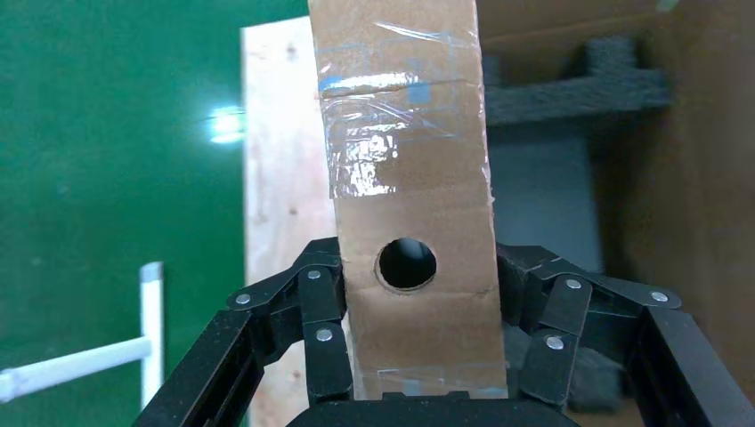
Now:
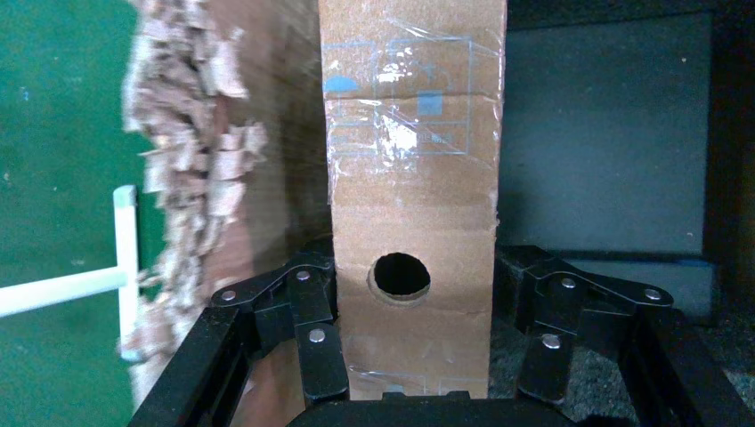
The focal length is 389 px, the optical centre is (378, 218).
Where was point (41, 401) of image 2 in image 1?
out of view
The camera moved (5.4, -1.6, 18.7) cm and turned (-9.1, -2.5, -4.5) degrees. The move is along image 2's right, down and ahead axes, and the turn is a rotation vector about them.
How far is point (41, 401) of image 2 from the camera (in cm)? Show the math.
Match in image 1: out of view, so can't triangulate
Depth: about 42.6 cm
